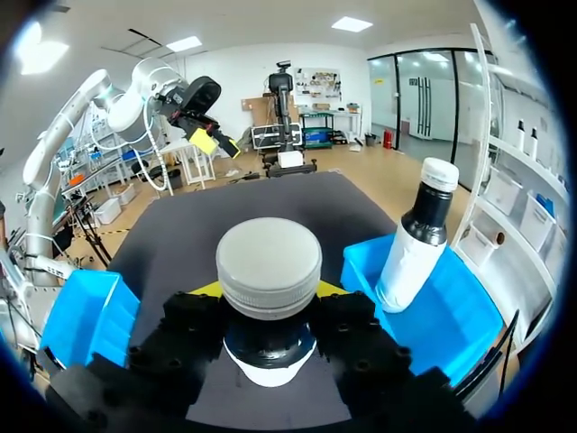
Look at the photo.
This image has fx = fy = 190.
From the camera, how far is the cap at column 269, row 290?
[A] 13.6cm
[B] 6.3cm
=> B
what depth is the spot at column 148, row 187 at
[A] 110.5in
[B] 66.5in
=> A
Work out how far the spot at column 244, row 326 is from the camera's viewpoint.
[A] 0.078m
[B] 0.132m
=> A
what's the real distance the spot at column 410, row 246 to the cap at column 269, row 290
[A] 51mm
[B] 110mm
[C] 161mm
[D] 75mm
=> C
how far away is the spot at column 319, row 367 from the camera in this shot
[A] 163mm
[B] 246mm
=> A
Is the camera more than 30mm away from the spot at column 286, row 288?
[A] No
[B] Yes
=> B
